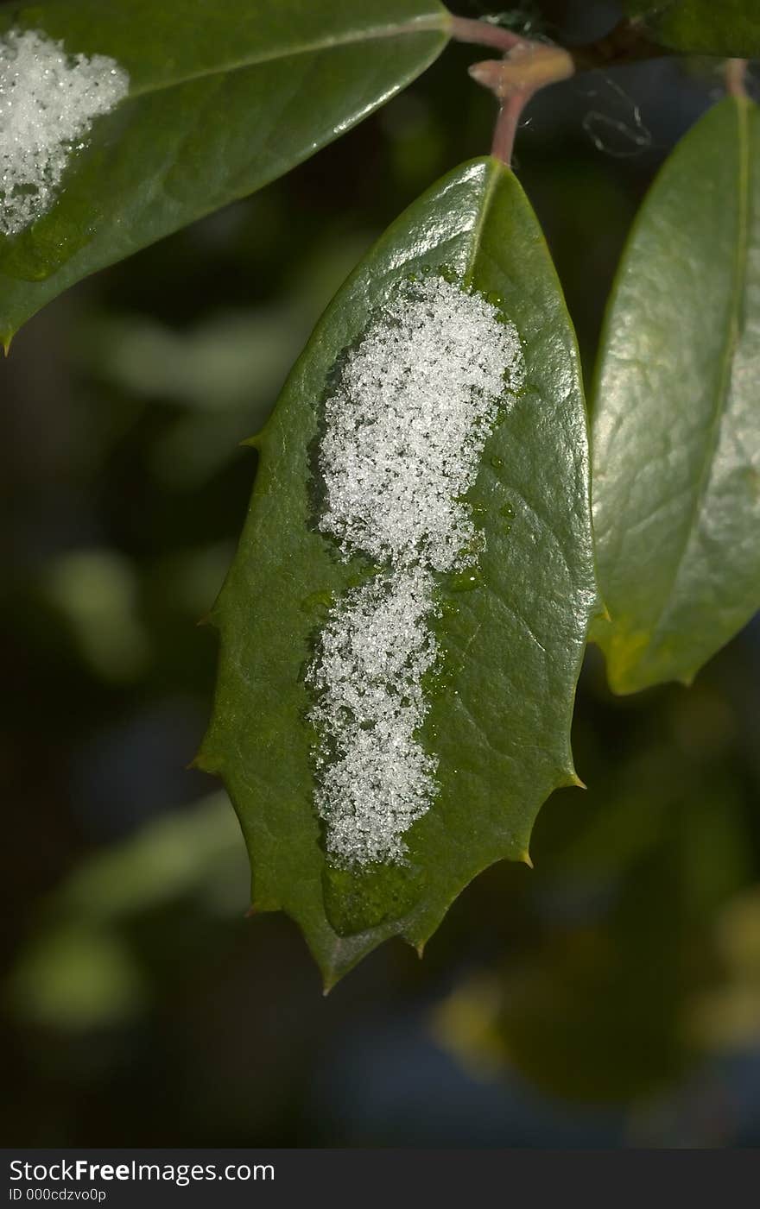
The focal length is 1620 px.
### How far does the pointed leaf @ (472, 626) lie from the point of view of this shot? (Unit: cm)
11.8

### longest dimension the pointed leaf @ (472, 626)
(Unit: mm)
61

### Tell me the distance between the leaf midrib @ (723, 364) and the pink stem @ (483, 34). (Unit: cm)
3.3

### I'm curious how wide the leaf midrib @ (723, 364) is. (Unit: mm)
1

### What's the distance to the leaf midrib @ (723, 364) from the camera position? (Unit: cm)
13.6

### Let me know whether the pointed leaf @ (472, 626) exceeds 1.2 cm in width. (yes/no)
yes

